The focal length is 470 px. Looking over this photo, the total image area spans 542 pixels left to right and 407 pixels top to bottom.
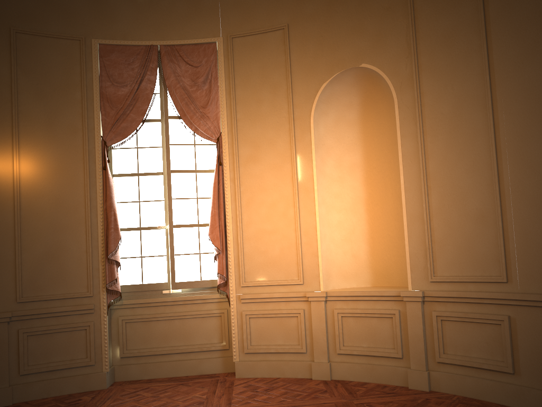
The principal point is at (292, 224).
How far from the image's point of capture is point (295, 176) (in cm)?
499

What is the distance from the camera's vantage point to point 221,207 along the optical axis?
202 inches

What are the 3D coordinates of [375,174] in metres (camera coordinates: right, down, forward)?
(0.89, -0.55, 5.10)

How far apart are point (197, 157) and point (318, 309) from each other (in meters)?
2.21

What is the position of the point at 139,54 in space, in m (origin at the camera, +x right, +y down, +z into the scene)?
(-1.72, -1.92, 5.27)

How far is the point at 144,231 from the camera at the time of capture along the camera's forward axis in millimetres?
5342

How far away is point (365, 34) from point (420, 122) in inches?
44.6

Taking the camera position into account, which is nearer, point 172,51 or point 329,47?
point 329,47

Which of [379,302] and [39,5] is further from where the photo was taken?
[39,5]

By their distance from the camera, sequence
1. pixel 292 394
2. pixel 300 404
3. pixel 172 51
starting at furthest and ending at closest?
pixel 172 51 > pixel 292 394 > pixel 300 404

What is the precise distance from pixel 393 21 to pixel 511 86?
4.66ft

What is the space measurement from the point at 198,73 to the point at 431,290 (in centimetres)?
340

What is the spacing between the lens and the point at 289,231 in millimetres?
5011

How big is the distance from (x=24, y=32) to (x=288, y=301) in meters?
3.94

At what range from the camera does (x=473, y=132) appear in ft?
12.9

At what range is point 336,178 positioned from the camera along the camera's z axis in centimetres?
513

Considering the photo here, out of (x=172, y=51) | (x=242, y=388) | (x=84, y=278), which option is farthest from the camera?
(x=172, y=51)

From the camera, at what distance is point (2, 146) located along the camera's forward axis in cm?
472

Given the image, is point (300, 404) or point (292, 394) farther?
point (292, 394)

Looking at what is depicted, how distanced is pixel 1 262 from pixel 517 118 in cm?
486

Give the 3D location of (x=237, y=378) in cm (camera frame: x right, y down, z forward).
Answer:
(-59, 164, 501)

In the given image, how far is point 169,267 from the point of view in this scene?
5.32 m

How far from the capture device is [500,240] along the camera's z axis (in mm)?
3746
